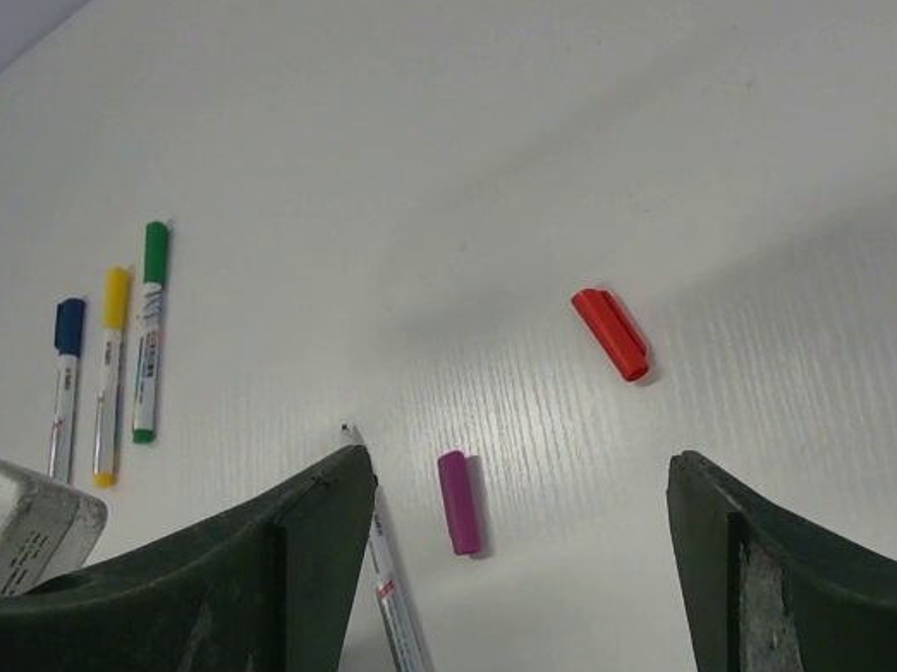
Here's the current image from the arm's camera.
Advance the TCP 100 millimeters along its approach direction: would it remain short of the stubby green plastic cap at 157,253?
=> Yep
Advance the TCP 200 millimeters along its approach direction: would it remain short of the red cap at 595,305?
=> Nope
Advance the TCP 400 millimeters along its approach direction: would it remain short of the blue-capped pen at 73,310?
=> Nope
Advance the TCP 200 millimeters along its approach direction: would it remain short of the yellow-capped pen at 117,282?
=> Yep
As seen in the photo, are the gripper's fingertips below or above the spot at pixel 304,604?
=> In the photo, the gripper's fingertips are above the spot at pixel 304,604.
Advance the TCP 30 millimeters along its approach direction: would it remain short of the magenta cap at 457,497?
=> Yep
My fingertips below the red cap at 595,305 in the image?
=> Yep.
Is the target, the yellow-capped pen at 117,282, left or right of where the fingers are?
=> The yellow-capped pen at 117,282? left.
